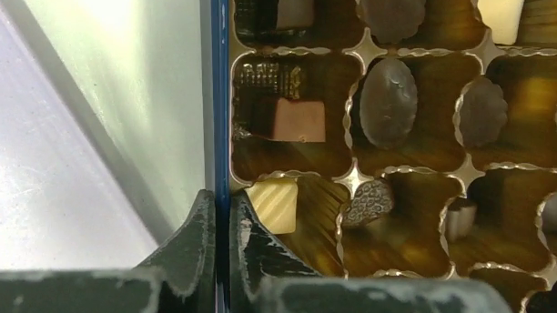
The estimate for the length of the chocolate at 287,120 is 0.03m.
